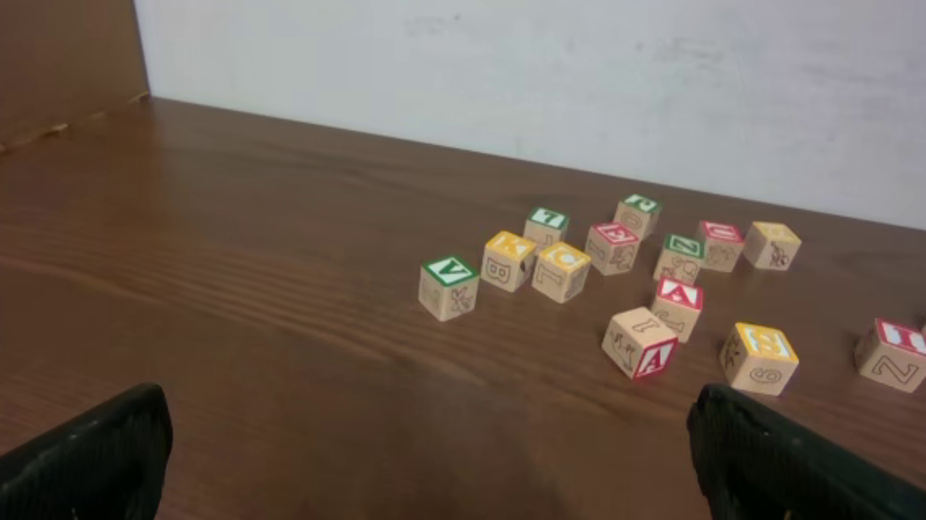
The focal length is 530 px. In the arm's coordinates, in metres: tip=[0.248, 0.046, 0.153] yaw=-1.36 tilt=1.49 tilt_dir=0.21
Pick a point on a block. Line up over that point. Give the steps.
Block: at (757, 356)
Going straight down, the gripper lands: below the image
Gap right in the image ≈ 0.212 m
Gap up in the image ≈ 0.168 m
Image right, in the arm's axes = (cos(yaw), sin(yaw)) = (cos(-1.36), sin(-1.36)) = (0.209, -0.978)
Image up, in the arm's axes = (-sin(yaw), cos(yaw)) = (0.978, 0.209)
Move = gap right · image right + gap up · image up = 0.212 · (0.209, -0.978) + 0.168 · (0.978, 0.209) = (0.209, -0.172) m
Target = tip + move = (0.248, 0.046) + (0.209, -0.172) = (0.457, -0.126) m
Length of the move = √(0.209² + (-0.172)²) = 0.271 m
Already lined up (within 0.02 m)? 0.271 ≥ 0.02, so no
